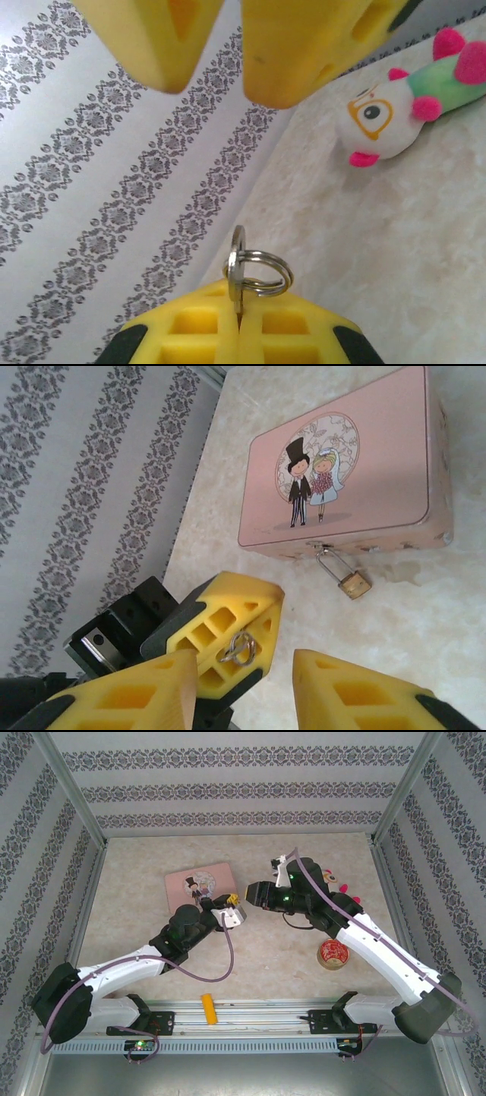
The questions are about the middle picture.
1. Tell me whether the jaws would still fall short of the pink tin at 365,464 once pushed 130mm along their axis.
yes
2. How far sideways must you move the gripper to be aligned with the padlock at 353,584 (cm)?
right 13.2cm
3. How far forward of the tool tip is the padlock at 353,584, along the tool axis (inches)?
9.2in
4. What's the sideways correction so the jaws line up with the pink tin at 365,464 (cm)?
right 12.7cm
